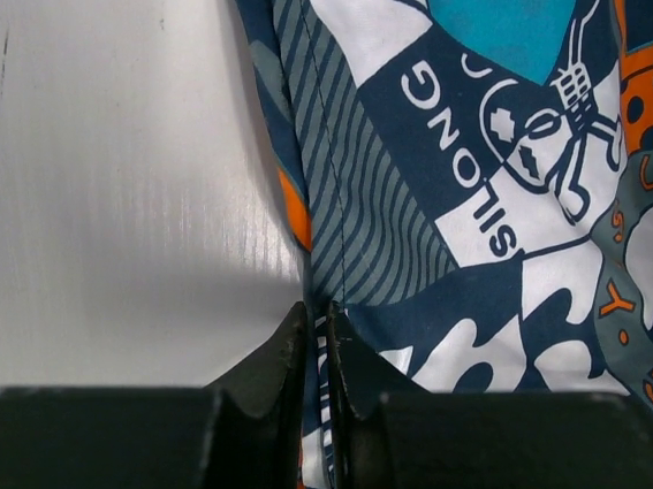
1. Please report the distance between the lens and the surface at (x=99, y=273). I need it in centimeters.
12.1
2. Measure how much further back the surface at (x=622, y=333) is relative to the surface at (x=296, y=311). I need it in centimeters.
5.5
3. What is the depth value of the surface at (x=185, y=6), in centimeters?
12.0
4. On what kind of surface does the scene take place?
A smooth, pale, shiny surface
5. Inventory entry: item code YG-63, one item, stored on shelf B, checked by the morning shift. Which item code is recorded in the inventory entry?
YG-63
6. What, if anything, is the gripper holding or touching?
The gripper's jaws are at the edge of a piece of patterned fabric and appear to be pinching it.
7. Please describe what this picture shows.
A black gripper is positioned at the edge of a printed fabric in navy, white, grey, orange and teal, which lies on a pale, shiny surface.
